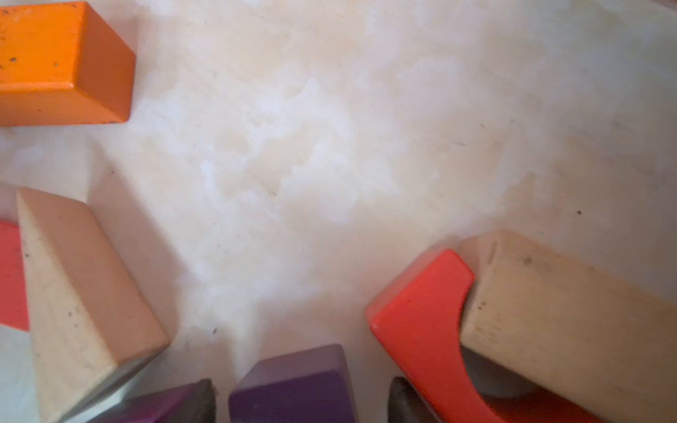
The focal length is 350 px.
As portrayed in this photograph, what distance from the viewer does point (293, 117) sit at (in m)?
0.127

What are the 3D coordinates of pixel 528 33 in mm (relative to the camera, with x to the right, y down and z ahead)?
(67, -59, 132)

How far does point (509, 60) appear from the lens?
0.429ft

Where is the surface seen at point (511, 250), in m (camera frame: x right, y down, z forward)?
(0.042, 0.009, 0.092)

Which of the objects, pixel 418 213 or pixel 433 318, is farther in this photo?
pixel 418 213

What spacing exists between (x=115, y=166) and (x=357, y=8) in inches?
4.27

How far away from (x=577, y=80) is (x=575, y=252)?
0.181ft

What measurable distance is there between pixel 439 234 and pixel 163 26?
130mm

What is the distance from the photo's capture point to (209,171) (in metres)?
0.124

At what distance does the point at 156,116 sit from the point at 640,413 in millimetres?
161

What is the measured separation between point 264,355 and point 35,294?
6.9cm

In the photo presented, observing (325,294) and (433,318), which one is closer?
(433,318)

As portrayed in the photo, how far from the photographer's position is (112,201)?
4.79 inches

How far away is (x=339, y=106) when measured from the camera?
0.128 meters

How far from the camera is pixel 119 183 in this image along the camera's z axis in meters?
0.123

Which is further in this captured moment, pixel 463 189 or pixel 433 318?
pixel 463 189

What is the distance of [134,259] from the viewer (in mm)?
119

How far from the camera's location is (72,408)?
86 millimetres

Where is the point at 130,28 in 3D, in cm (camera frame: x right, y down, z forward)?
(-8.5, -7.0, 13.2)

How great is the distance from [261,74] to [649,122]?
133 millimetres

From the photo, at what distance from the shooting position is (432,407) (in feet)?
0.293
